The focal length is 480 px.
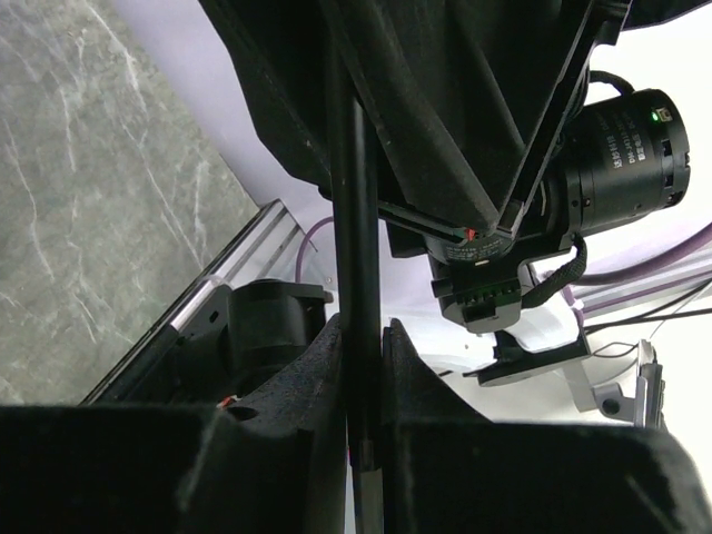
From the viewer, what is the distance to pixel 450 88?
0.335 ft

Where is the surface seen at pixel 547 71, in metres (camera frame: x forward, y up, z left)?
(0.125, 0.052, -0.052)

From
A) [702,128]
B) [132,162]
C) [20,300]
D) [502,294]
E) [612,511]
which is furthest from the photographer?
[702,128]

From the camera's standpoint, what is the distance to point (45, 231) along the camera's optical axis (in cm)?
38.4

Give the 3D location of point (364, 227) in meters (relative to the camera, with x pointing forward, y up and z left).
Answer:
(0.101, 0.008, -0.002)

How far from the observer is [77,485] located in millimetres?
32

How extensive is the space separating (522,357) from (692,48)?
15.06 inches

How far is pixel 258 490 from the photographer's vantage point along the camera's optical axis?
4.1 cm

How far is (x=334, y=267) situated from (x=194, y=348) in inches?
13.06

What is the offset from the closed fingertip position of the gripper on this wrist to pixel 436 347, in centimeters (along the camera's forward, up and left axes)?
(28.6, -5.5, -6.9)

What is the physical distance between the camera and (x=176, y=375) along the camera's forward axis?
416 mm

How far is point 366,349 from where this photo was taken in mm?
106

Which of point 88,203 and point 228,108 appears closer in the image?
point 88,203

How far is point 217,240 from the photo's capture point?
1.775ft

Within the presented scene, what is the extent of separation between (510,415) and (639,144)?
0.892 metres

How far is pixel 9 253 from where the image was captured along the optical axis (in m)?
0.357

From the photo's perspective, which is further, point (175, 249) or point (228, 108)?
point (228, 108)

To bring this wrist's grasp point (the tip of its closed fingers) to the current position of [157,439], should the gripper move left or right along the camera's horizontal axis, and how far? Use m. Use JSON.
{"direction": "left", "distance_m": 0.019}

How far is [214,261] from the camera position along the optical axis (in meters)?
0.530

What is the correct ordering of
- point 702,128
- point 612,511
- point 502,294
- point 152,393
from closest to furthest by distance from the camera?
point 612,511 → point 502,294 → point 152,393 → point 702,128

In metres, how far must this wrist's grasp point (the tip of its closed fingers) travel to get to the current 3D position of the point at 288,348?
0.216

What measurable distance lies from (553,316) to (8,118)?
0.466 metres

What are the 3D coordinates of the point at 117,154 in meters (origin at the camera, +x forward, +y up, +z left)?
(0.470, 0.107, 0.225)

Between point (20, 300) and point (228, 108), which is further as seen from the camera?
point (228, 108)

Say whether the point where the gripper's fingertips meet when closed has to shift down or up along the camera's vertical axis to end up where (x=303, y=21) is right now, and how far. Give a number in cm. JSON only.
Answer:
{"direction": "up", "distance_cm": 6.0}

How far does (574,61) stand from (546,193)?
0.078 metres
